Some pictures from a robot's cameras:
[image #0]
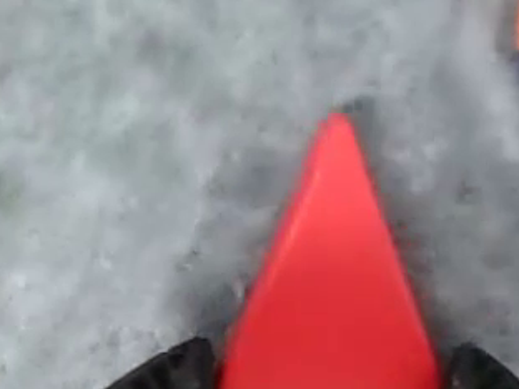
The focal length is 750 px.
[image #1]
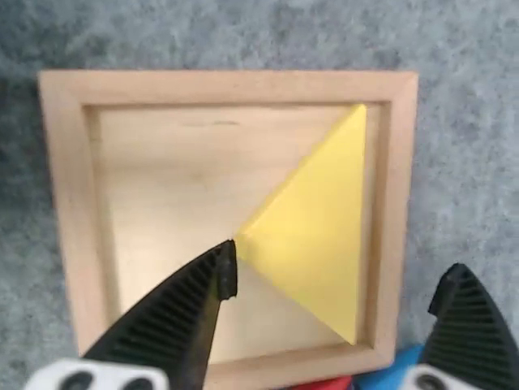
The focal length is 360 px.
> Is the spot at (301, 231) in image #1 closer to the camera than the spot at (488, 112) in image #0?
No
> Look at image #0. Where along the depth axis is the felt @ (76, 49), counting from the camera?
10.8 centimetres
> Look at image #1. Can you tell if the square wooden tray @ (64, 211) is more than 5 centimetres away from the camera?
Yes
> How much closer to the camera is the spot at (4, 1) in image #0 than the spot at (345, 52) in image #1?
2.7 centimetres
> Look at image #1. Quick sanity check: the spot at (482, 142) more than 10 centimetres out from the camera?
Yes
